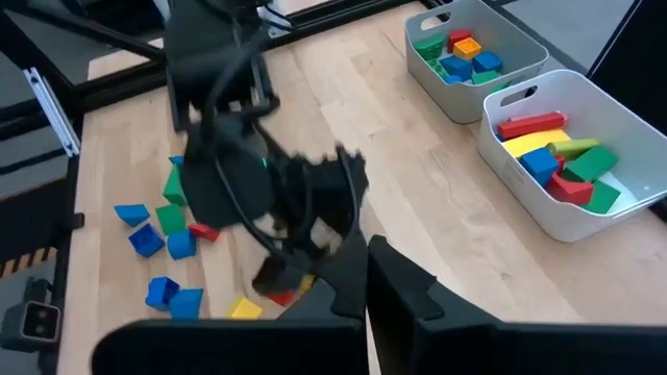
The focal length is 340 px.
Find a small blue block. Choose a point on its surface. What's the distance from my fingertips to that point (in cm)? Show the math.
Where the fingertips would meet: pixel (368, 247), depth ≈ 10.9 cm
Small blue block: pixel (147, 241), depth ≈ 44.9 cm
Ahead = object depth - fingertip depth = 44.9 - 10.9 = 34.0 cm
Right of the fingertips ≈ -26.2 cm
Down from the fingertips ≈ 5.0 cm
Straight-line distance = sqrt(ahead^2 + right^2 + down^2) = sqrt(34.0^2 + (-26.2)^2 + 5.0^2) = 43.2 cm
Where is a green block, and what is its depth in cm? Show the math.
Position in the image: (170, 213)
Edge pixels: (167, 205), (176, 231)
Size in the image = sqrt((176 - 167)^2 + (231 - 205)^2) = 28 px
Actual size ≈ 3.8 cm
Distance from the camera = focal length * actual size / size in the image = 340 * 3.8 / 28 = 46.1 cm
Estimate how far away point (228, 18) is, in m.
0.273
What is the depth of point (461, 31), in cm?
59.3
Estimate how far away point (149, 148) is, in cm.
58.1
